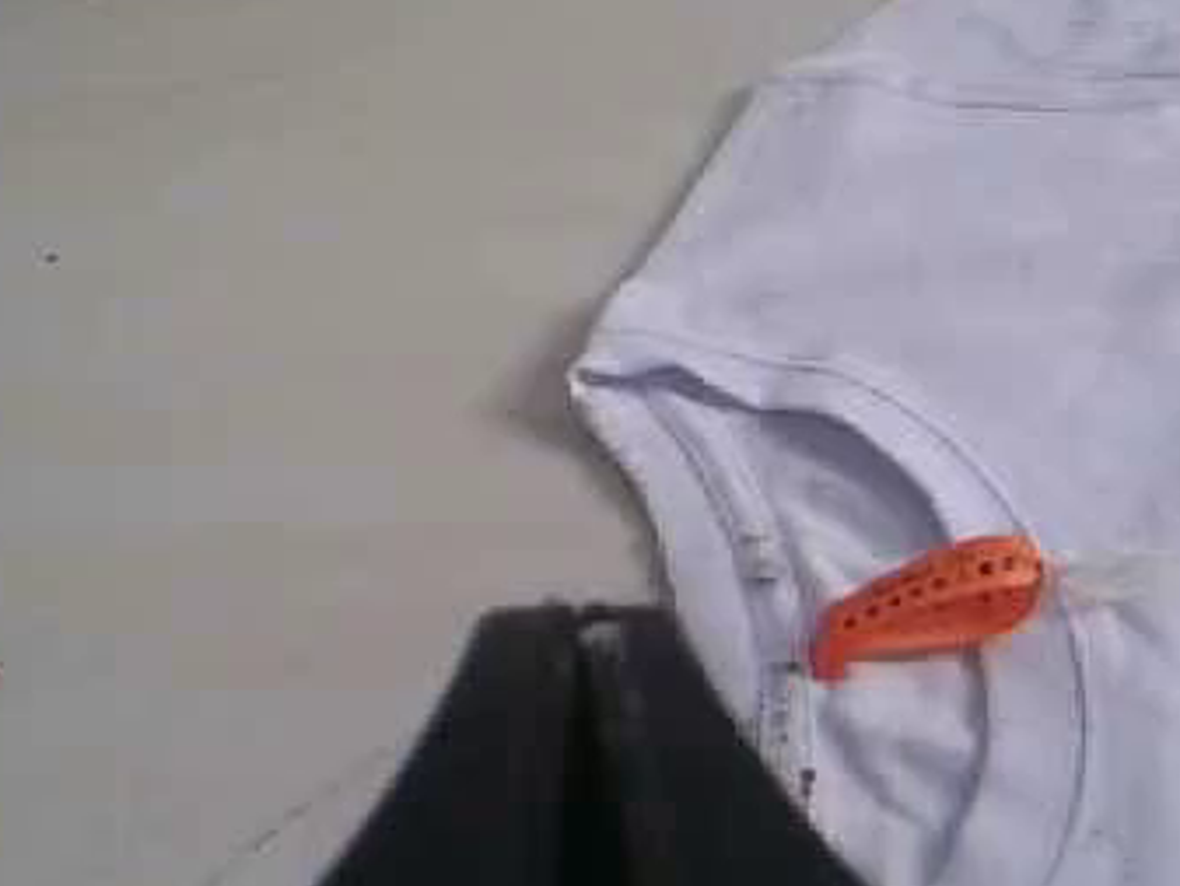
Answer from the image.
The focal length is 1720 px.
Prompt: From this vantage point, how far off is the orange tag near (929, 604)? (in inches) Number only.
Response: 13.6

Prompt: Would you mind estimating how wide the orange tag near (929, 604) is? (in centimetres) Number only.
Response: 1.9

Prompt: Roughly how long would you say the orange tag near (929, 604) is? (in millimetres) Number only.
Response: 52

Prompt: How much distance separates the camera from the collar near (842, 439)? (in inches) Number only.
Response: 16.0

